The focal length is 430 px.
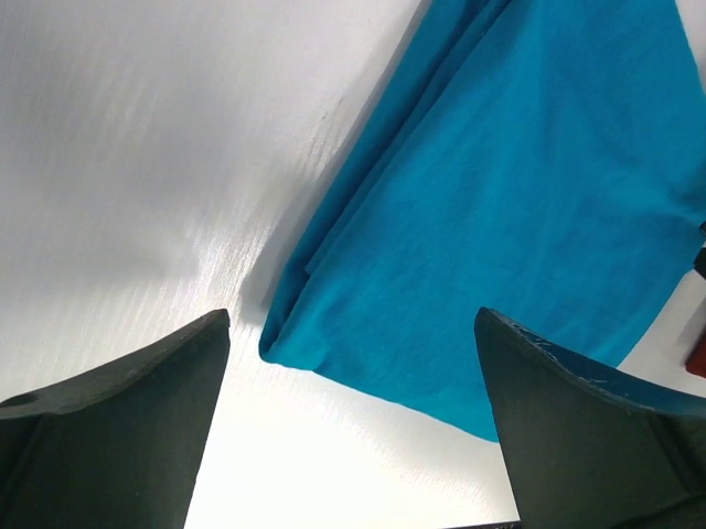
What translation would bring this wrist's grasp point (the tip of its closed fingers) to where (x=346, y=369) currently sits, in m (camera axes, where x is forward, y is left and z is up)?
(0.037, 0.002, -0.026)

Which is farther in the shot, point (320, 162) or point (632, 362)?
point (632, 362)

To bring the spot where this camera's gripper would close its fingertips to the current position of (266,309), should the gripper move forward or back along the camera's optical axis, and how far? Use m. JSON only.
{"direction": "forward", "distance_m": 0.033}

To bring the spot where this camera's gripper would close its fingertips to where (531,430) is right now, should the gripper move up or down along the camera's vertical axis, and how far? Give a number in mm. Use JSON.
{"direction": "down", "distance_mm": 22}

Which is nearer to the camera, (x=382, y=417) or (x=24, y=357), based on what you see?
(x=24, y=357)

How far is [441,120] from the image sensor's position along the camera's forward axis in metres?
0.157

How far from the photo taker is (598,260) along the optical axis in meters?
0.235

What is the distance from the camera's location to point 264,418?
206 mm

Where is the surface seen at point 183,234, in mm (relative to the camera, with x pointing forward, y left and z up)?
(156, 63, 12)

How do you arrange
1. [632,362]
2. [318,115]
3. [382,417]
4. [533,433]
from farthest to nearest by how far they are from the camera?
[632,362]
[382,417]
[318,115]
[533,433]

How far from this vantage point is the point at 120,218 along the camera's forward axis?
145 mm

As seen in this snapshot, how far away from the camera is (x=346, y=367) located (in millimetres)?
185

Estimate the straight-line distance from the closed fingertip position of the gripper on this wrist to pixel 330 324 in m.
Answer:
0.024

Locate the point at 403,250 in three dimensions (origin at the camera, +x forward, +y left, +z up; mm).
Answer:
(170, -18, 7)

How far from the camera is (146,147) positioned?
139mm

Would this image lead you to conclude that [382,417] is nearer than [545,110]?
No

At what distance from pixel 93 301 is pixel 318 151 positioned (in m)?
0.098

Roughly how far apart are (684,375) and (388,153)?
40.6 cm

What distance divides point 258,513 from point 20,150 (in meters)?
0.203

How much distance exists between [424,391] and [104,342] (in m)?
0.136

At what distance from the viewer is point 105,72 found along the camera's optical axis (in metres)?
0.127

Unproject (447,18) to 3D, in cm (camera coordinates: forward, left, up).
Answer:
(15.8, -3.4, 9.3)

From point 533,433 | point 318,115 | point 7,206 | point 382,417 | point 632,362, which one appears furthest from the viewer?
point 632,362

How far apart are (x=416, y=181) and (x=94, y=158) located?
0.108m

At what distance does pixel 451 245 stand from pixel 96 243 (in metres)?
0.132

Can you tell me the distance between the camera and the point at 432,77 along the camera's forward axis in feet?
0.527

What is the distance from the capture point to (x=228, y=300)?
17.4cm
